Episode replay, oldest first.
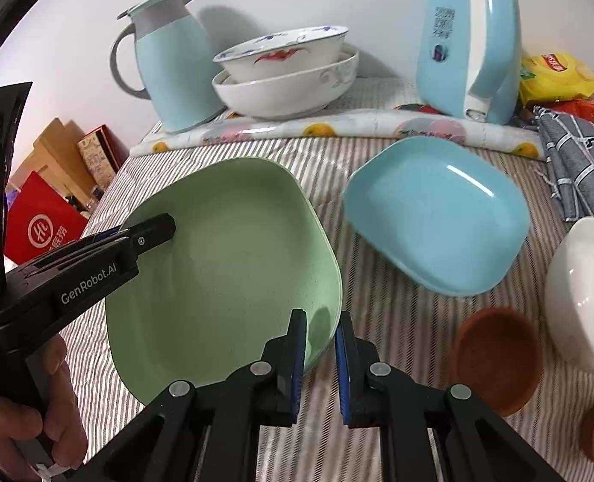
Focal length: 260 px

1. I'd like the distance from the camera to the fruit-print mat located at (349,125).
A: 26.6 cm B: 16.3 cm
A: 26.6 cm
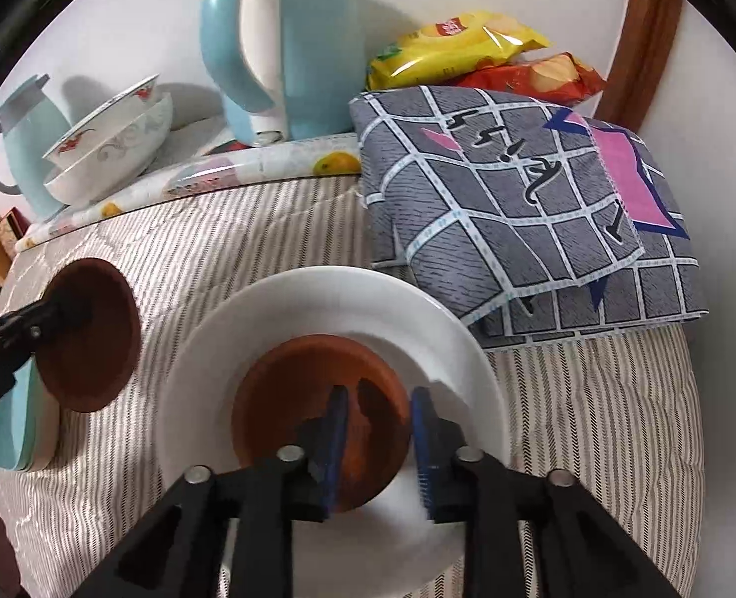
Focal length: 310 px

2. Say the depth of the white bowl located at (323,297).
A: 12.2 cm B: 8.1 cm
A: 12.2 cm
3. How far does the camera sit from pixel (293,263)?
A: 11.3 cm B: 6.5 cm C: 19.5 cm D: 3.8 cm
C: 19.5 cm
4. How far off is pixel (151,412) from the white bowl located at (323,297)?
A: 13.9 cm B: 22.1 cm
A: 13.9 cm
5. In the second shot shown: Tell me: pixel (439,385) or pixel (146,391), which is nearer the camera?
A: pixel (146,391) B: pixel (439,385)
B: pixel (439,385)
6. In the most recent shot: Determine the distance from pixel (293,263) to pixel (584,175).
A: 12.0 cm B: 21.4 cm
B: 21.4 cm
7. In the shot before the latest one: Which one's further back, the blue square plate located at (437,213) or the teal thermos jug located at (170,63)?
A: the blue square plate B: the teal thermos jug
B: the teal thermos jug
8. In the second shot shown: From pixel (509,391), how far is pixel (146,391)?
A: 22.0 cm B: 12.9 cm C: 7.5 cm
A: 22.0 cm
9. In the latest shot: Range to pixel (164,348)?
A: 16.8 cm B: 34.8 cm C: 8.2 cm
A: 16.8 cm
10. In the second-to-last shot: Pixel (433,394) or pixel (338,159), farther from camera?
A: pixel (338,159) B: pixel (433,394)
A: pixel (338,159)
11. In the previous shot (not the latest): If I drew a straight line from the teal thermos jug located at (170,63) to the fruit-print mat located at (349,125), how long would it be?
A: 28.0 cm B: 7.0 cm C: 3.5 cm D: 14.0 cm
A: 28.0 cm
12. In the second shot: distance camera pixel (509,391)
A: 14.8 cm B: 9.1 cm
A: 14.8 cm
